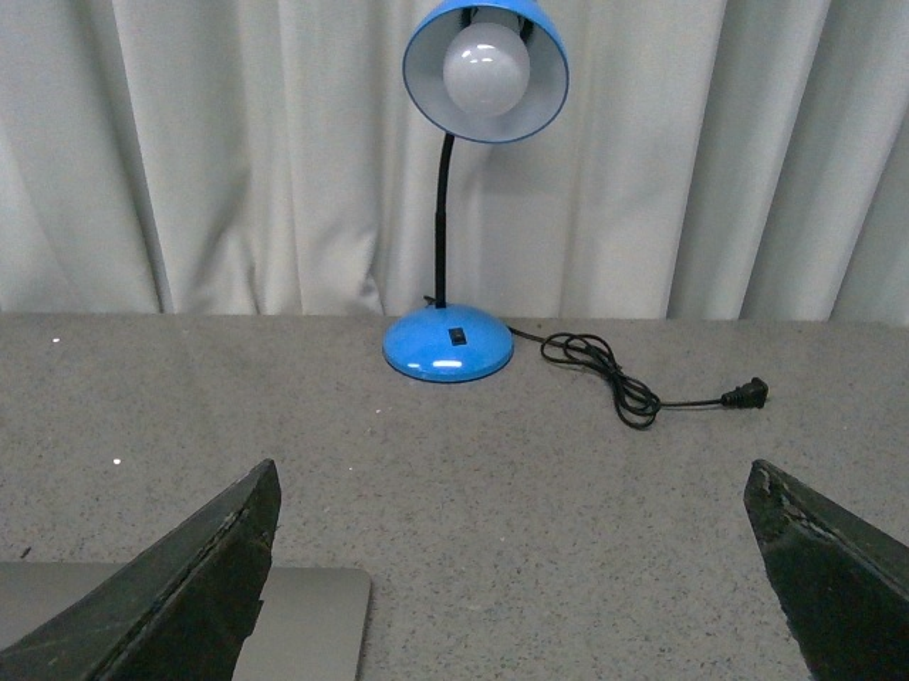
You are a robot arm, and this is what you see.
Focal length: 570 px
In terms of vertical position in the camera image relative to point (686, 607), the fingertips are further up.
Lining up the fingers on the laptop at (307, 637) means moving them 9.3 centimeters to the left and 23.6 centimeters down.
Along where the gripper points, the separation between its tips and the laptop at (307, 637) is 11.9 centimeters.
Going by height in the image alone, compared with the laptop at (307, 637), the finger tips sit higher.
